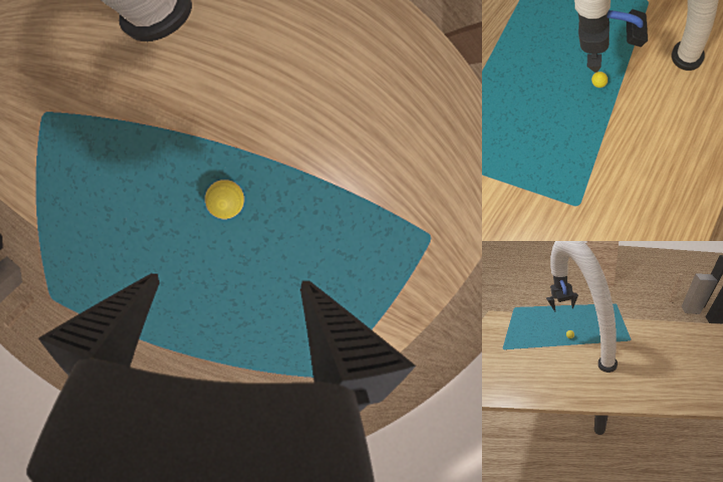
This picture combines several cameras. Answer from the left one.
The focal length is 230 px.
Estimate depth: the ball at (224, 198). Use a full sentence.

The distance between the lens and the ball at (224, 198) is 0.224 metres.

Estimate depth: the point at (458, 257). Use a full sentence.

The distance between the lens and the point at (458, 257) is 0.289 metres.

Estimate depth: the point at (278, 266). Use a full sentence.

The distance between the lens and the point at (278, 266) is 0.303 metres.

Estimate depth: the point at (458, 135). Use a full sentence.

The distance between the lens and the point at (458, 135) is 0.202 metres.

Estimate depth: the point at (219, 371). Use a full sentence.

The distance between the lens and the point at (219, 371) is 1.627 metres.

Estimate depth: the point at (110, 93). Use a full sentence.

The distance between the lens and the point at (110, 93) is 0.210 metres.

